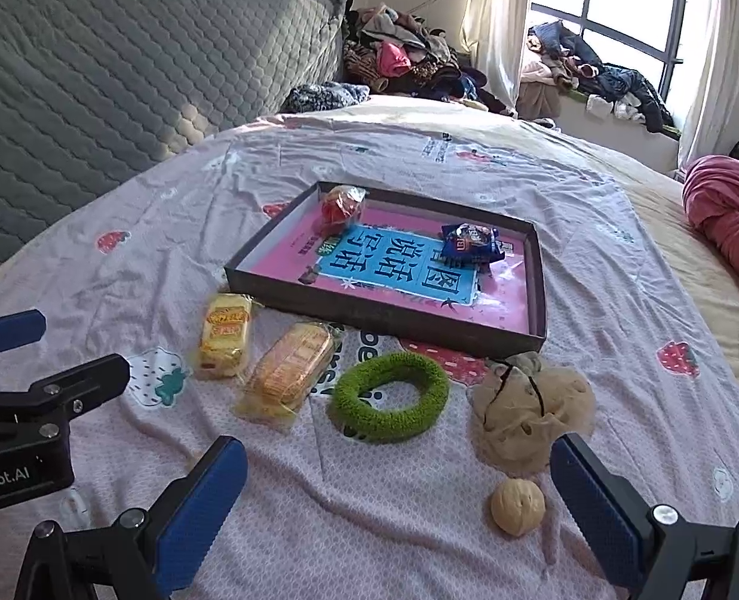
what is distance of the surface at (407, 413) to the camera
22.7cm from the camera.
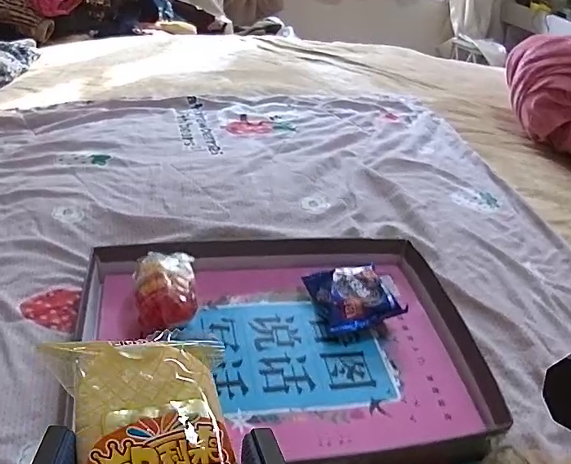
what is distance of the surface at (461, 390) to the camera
36.9cm from the camera.
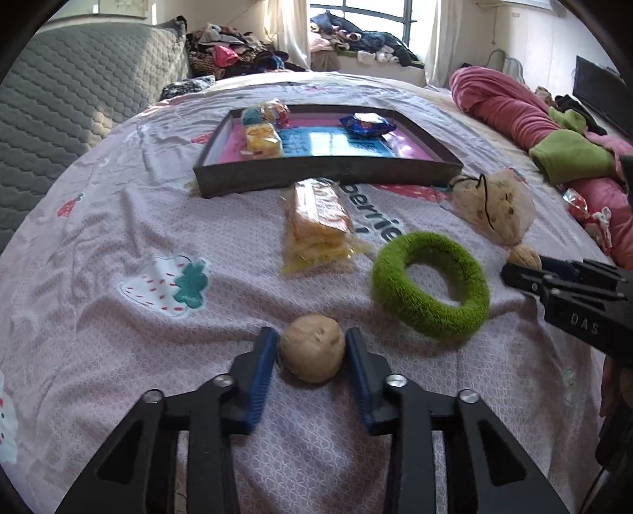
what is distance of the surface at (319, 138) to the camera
31.0cm from the camera.
